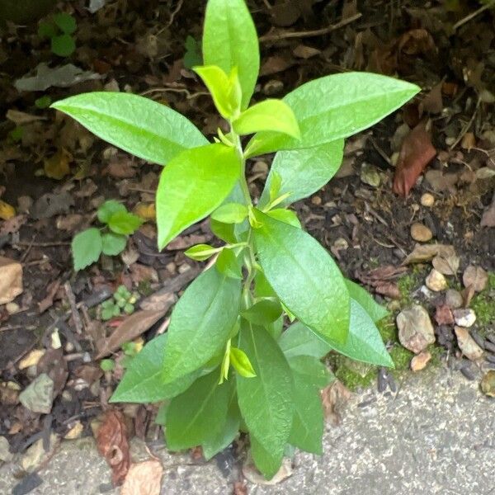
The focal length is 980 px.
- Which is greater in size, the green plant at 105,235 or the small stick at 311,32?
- The small stick
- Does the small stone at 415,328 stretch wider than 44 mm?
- Nope
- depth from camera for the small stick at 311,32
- 785 mm
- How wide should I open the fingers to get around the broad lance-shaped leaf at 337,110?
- 29 mm
